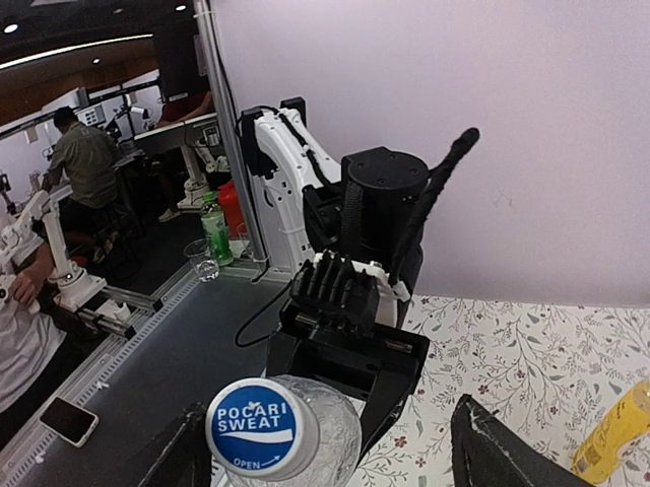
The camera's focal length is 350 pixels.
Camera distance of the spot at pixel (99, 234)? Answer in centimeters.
Approx. 251.3 centimeters
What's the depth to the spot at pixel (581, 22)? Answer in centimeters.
Approx. 39.4 centimeters
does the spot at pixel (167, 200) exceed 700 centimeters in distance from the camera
No
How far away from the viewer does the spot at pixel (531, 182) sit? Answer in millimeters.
Approx. 578 millimeters
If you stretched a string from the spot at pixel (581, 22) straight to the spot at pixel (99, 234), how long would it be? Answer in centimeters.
Approx. 319.1 centimeters
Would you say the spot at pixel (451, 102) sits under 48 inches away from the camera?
Yes
